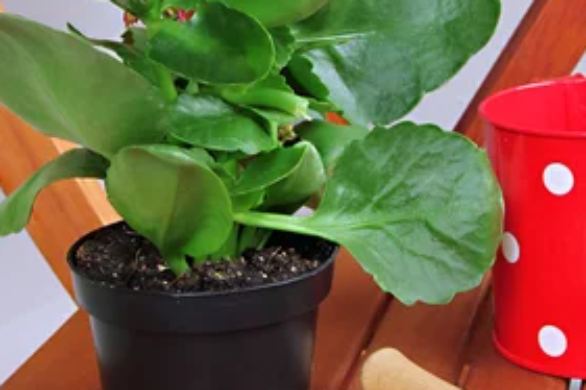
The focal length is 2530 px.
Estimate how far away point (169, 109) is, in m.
1.177
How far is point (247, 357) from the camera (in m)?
1.200
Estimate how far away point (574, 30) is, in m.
1.707
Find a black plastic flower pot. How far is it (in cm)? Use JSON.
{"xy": [205, 370], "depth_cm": 119.3}
